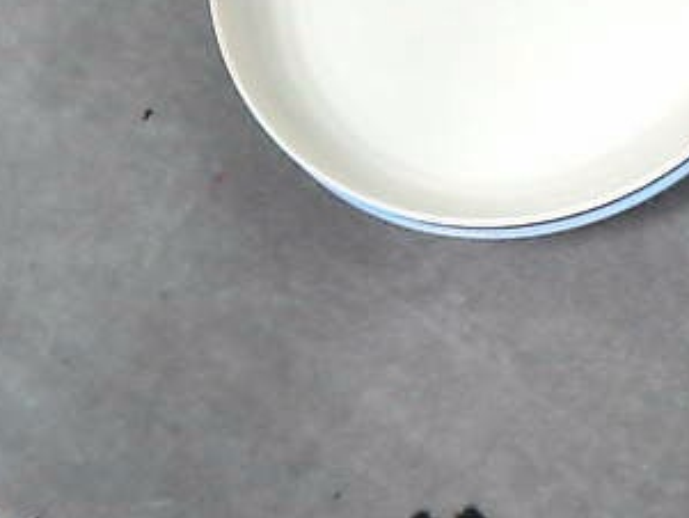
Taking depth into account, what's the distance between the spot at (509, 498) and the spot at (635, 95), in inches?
5.4 in
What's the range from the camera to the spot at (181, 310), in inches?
14.9 in
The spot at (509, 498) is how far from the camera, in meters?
0.319 m
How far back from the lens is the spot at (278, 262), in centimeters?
37.3 cm
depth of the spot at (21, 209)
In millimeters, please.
414 mm
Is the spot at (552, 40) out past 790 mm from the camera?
No
